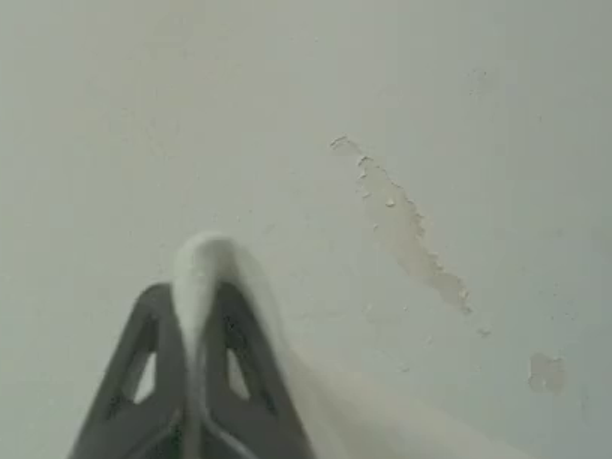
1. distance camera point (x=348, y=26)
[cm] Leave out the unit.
30.9
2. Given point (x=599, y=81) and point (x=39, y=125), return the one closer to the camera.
point (x=39, y=125)
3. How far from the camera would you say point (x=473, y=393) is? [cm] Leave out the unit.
27.8
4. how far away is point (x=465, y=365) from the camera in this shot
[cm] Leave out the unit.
28.0
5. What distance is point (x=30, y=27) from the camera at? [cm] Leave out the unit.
27.6
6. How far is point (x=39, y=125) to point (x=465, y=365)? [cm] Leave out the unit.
18.3
